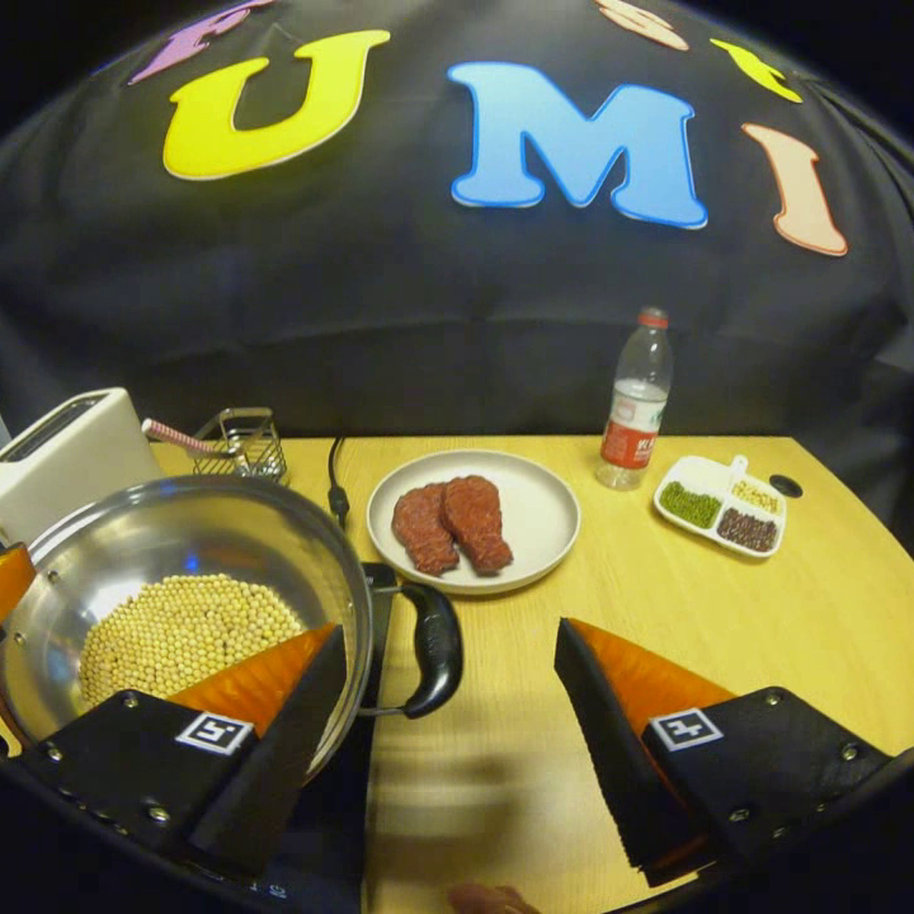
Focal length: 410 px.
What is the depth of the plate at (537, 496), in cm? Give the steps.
Physical size ≈ 20.1 cm
Edges: (367, 522), (579, 522)
Size in the image = 579 − 367 = 212 px
Distance = focal length × physical size ÷ size in the image = 410 × 20.1 ÷ 212 = 38.9 cm
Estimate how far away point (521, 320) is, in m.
0.47
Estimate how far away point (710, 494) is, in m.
0.40
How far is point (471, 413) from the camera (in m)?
0.55
